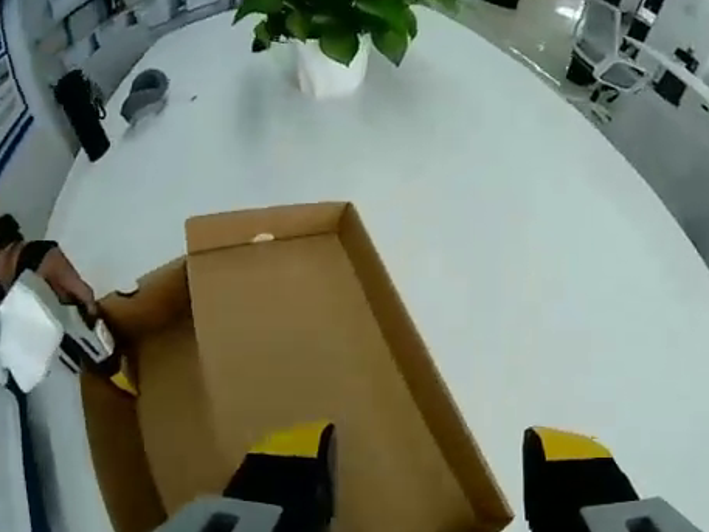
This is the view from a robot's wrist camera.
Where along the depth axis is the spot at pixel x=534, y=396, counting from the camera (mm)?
274 millimeters.
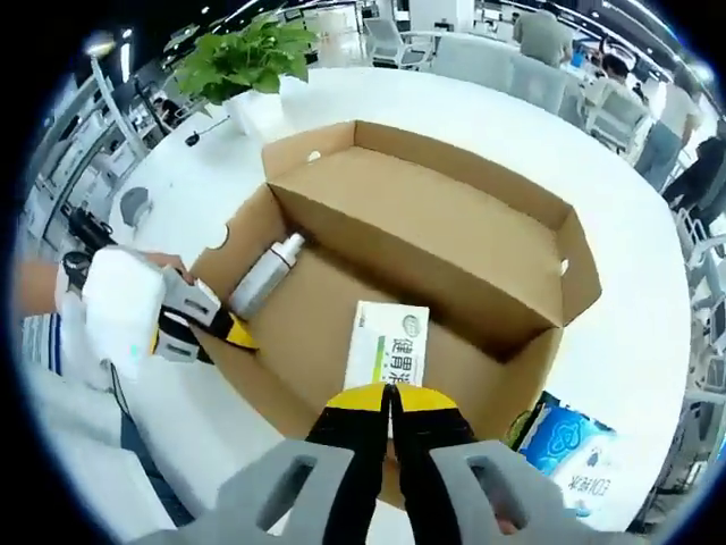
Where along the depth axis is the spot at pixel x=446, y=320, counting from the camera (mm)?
226 millimeters.
